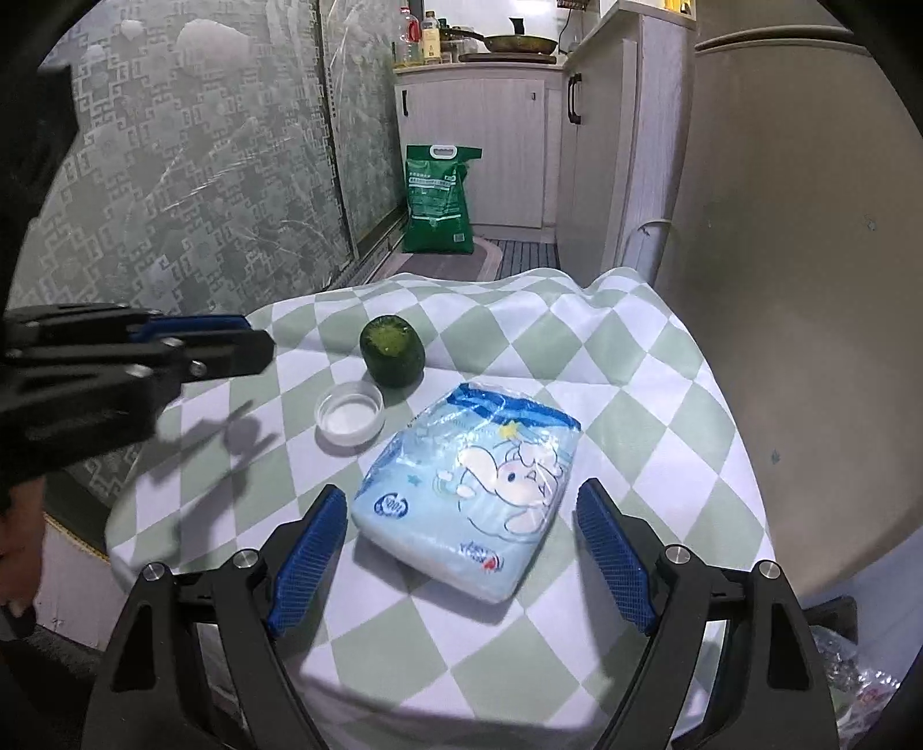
Counting pixel rows from the top of the image, which of the green fruit @ (393, 350) or the blue tissue pack @ (476, 494) has the higher row index?
[A] the blue tissue pack
[B] the green fruit
-> [A] the blue tissue pack
Which item needs only a narrow doorway for the arm to carry it through, the green fruit @ (393, 350) or the blue tissue pack @ (476, 494)?
[A] the blue tissue pack
[B] the green fruit
-> [B] the green fruit
Which would need a smaller patch of clear table to be put down, the green fruit @ (393, 350) or the blue tissue pack @ (476, 494)?
[A] the green fruit
[B] the blue tissue pack
-> [A] the green fruit
